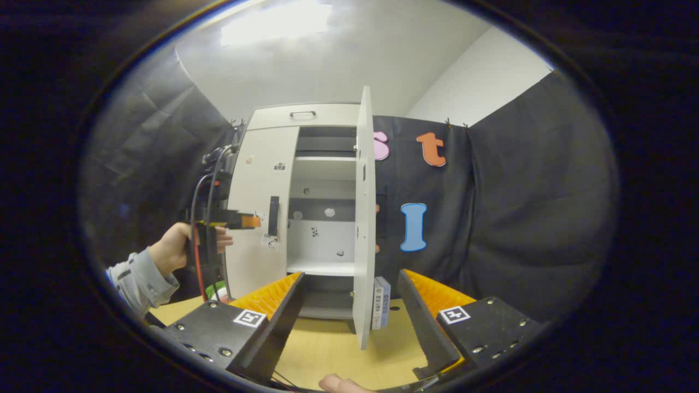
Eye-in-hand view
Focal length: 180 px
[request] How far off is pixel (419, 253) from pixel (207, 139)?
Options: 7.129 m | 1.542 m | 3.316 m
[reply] 1.542 m
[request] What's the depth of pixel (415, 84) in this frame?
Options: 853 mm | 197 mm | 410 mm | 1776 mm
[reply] 1776 mm
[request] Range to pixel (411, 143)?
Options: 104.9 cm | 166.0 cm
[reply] 104.9 cm
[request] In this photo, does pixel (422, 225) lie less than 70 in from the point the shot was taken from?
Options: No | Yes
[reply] Yes
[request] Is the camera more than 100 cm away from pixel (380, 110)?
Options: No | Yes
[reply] Yes
